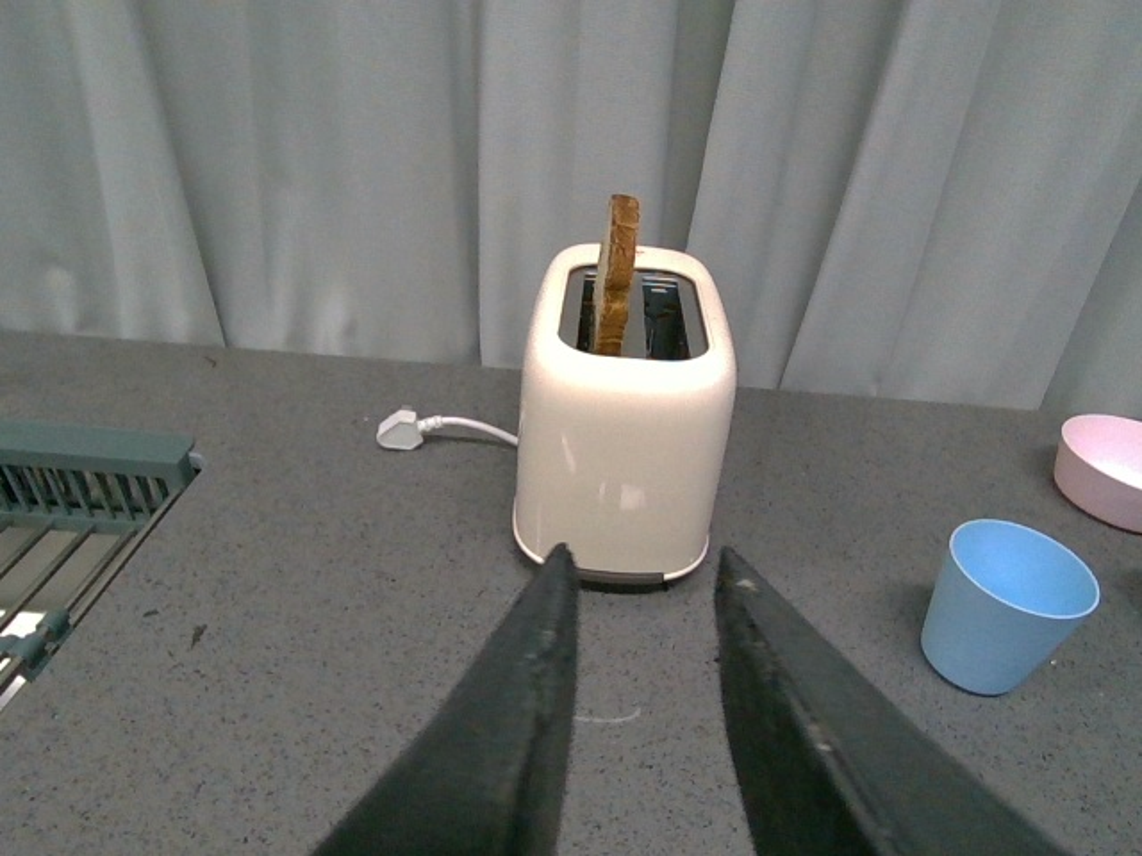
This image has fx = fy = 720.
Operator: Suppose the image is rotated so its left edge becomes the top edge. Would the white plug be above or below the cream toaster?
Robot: Above
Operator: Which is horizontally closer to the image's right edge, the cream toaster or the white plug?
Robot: The cream toaster
